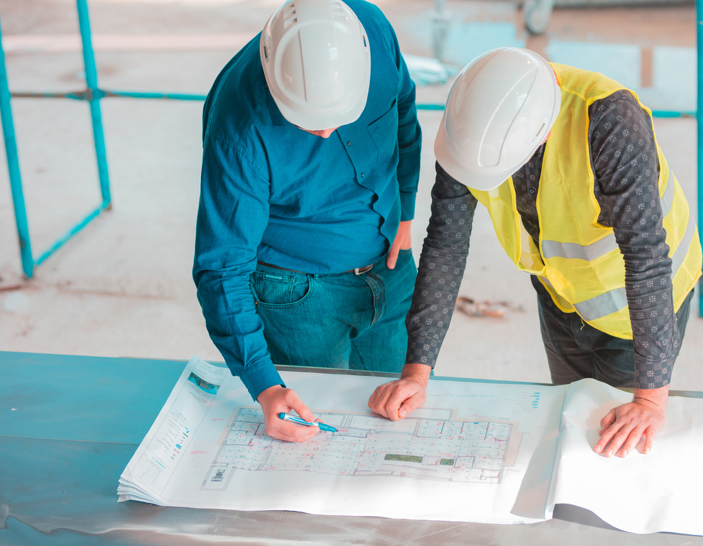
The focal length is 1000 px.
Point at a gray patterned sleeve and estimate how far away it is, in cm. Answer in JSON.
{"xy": [636, 229], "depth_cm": 171.7}
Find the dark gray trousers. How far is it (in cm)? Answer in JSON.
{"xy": [590, 345], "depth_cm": 207.1}
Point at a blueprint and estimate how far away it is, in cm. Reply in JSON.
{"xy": [354, 459], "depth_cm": 178.6}
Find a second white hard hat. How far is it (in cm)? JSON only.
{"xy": [496, 116], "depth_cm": 166.7}
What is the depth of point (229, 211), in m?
1.857
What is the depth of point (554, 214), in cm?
186.1
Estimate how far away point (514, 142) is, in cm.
168.5
